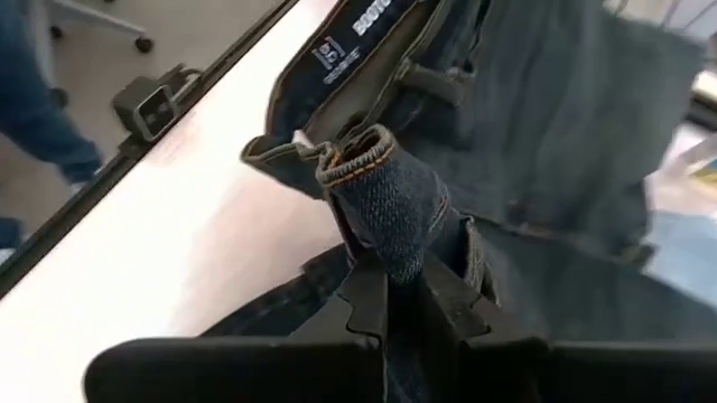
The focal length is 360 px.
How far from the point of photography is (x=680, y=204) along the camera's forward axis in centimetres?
48.3

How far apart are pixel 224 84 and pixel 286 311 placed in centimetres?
28.9

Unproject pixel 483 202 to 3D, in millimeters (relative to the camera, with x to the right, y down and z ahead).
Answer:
(98, -1, 296)

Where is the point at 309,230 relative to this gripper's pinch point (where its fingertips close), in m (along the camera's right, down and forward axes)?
(-0.065, 0.008, 0.255)

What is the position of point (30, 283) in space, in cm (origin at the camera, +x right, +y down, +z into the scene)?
(-27.1, 6.5, 29.0)

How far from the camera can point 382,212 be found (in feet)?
0.30

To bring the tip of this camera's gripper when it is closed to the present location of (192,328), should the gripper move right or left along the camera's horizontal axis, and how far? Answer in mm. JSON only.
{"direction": "left", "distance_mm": 153}

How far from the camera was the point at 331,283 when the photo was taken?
0.30m

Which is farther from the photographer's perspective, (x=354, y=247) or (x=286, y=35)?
(x=286, y=35)

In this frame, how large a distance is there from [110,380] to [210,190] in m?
0.35

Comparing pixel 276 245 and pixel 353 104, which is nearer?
pixel 353 104

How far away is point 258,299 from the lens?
0.30 meters

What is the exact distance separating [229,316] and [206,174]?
0.15 metres

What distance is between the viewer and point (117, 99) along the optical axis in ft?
1.12

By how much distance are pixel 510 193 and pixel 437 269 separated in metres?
0.24

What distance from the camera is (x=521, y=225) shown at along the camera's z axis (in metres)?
0.31

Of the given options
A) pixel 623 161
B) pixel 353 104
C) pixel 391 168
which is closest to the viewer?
pixel 391 168

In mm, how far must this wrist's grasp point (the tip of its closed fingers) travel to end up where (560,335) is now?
221

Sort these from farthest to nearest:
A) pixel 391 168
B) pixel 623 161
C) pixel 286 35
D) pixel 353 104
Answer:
1. pixel 286 35
2. pixel 623 161
3. pixel 353 104
4. pixel 391 168

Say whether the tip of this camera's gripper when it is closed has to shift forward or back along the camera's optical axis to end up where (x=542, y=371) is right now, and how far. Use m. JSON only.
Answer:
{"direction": "back", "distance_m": 0.067}

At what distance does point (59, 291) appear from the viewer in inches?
11.45

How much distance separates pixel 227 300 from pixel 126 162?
0.18 meters

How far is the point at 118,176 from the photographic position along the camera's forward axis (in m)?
0.35

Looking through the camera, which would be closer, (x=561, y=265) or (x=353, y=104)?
(x=353, y=104)

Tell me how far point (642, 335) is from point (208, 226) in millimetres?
371

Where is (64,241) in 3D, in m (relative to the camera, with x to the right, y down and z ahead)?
(-0.263, 0.033, 0.313)

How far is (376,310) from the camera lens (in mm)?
66
